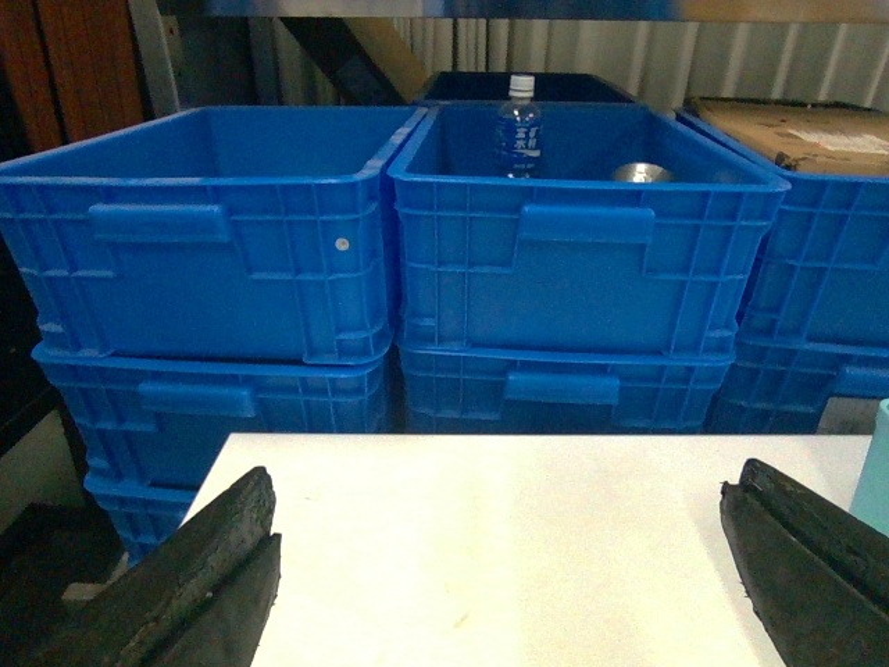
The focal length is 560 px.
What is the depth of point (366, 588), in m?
0.364
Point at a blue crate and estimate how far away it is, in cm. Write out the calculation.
Position in the image: (572, 260)
Opposite edges: (401, 221), (762, 234)
Apparent size = √((762 - 401)² + (234 - 221)²) = 361 px
Real size ≈ 29.2 cm
Distance = focal length × real size / apparent size = 560 × 29.2 / 361 = 45.3 cm
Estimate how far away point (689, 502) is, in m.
0.428
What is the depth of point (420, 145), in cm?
55.7
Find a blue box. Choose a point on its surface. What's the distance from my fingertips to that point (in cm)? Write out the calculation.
Where the fingertips would meet: pixel (506, 473), depth ≈ 10.0 cm
Blue box: pixel (156, 420), depth ≈ 52.4 cm
Forward = object depth - fingertip depth = 52.4 - 10.0 = 42.4 cm
Right of the fingertips ≈ -29.0 cm
Down from the fingertips ≈ 4.6 cm
Distance = √(forward² + right² + down²) = √(42.4² + (-29.0)² + 4.6²) = 51.6 cm
